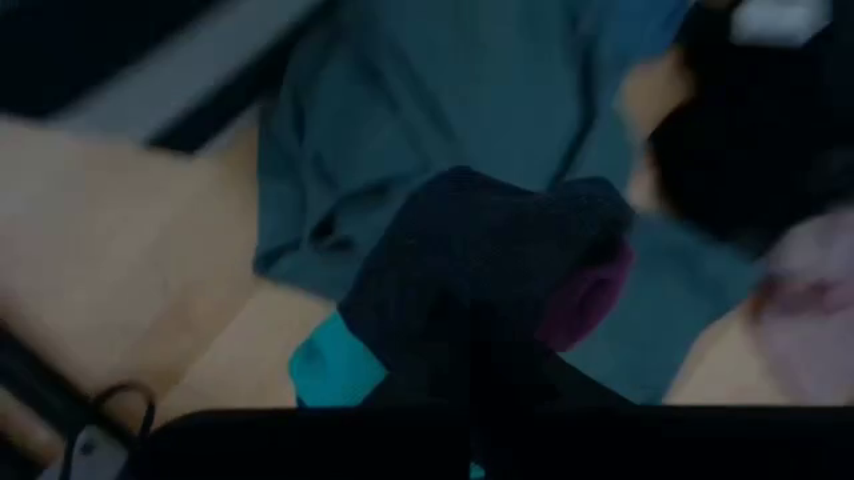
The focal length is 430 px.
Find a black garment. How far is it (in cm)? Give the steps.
Pixel: (754, 142)
Edges: (751, 47), (751, 252)
Apparent size = 252 - 47 = 205 px
Actual size ≈ 15.4 cm
Distance from the camera = focal length * actual size / apparent size = 430 * 15.4 / 205 = 32.3 cm
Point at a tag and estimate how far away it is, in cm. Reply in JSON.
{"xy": [771, 22], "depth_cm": 32.0}
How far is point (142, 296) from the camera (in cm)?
30.7
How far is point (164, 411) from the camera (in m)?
0.30
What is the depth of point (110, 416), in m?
0.30
